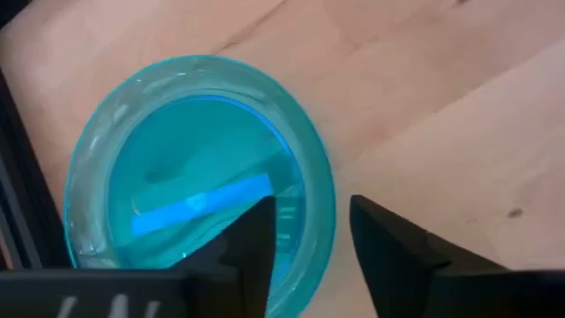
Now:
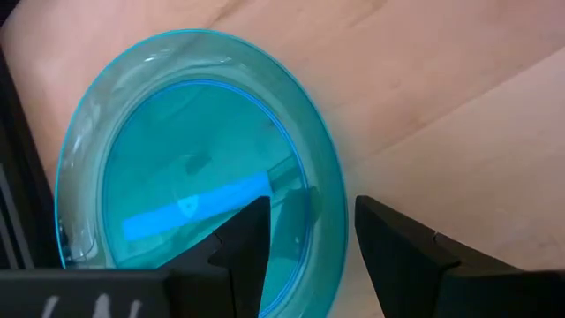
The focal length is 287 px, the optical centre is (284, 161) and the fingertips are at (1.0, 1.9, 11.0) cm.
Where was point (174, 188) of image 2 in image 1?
[180, 186]
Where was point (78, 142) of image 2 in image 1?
[94, 142]
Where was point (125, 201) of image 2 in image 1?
[132, 199]
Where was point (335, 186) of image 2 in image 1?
[327, 186]
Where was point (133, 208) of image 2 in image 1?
[140, 204]
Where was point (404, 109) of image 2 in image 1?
[377, 125]
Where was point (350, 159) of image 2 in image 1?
[336, 163]
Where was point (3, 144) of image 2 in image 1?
[3, 147]
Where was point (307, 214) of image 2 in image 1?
[301, 210]
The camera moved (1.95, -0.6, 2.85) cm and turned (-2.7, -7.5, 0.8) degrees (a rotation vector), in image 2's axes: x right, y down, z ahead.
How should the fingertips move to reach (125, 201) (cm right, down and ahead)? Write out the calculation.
Same point in image 1: (132, 199)
Lens distortion: small
With the camera's turn undone = (132, 199) rotated by (2.7, 7.5, -0.8) degrees = (178, 185)
Shift in x = 178 - 125 = 53 px
Pixels from centre = 178 - 284 = -106 px
Depth = (focal length * move right - pixels from centre * move ahead) / shift = (287 * 1.95 - (-106) * 2.85) / 53 = (559.65 - (-302.1)) / 53 = 861.75 / 53 = 16.3 cm
Right of the camera = (x - centre x) * depth / focal length = (125 - 284) * 16.3 / 287 = -9.0 cm
Down from the camera = (y - centre y) * depth / focal length = (201 - 161) * 16.3 / 287 = 2.3 cm
Offset = (right, down, depth) - fingertips = (-9.0, 2.3, 16.3) - (1.0, 1.9, 11.0) = (-10.0, 0.4, 5.3) cm
Between the fingers? no
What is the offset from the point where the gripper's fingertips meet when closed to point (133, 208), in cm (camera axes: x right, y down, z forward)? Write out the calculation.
Same point in image 1: (140, 204)
Lens distortion: small
With the camera's turn undone = (140, 204) rotated by (2.7, 7.5, -0.8) degrees = (186, 190)
Shift in x = 186 - 133 = 53 px
Pixels from centre = 186 - 284 = -98 px
Depth = (focal length * move right - pixels from centre * move ahead) / shift = (287 * 1.95 - (-98) * 2.85) / 53 = (559.65 - (-279.3)) / 53 = 838.95 / 53 = 15.8 cm
Right of the camera = (x - centre x) * depth / focal length = (133 - 284) * 15.8 / 287 = -8.3 cm
Down from the camera = (y - centre y) * depth / focal length = (208 - 161) * 15.8 / 287 = 2.6 cm
Offset = (right, down, depth) - fingertips = (-8.3, 2.6, 15.8) - (1.0, 1.9, 11.0) = (-9.3, 0.7, 4.8) cm
Between the fingers? no
